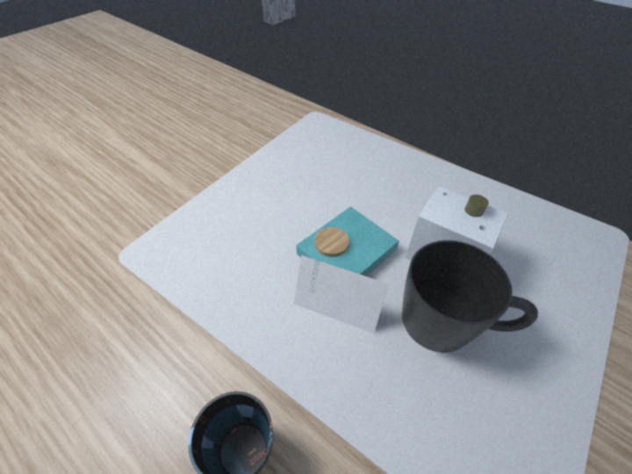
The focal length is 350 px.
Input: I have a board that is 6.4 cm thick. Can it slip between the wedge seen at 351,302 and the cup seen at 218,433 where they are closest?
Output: Yes.
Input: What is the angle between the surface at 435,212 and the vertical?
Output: Approx. 90°.
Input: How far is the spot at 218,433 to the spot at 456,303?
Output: Approx. 24.1 cm.
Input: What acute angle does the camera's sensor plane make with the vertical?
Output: Approx. 50°.
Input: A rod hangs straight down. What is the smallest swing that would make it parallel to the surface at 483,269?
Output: Approx. 4°.
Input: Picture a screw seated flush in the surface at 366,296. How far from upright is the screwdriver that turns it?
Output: Approx. 65°.
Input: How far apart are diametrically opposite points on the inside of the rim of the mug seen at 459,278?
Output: Approx. 7.8 cm.
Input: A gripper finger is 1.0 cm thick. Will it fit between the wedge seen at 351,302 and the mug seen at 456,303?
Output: Yes.
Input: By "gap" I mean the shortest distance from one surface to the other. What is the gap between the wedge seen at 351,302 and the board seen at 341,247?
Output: Approx. 0.4 cm.
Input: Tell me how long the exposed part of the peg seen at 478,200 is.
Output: Approx. 1.3 cm.
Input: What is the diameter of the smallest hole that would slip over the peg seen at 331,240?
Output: Approx. 3.6 cm.
